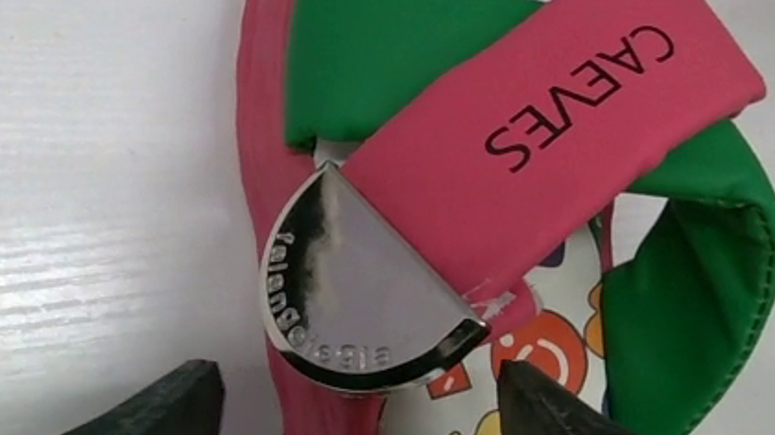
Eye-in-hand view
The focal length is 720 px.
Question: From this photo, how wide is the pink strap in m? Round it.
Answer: About 0.04 meters.

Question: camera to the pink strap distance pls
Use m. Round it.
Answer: It's 0.14 meters away.

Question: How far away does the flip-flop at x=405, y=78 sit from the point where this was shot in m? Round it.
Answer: The flip-flop at x=405, y=78 sits about 0.15 meters away.

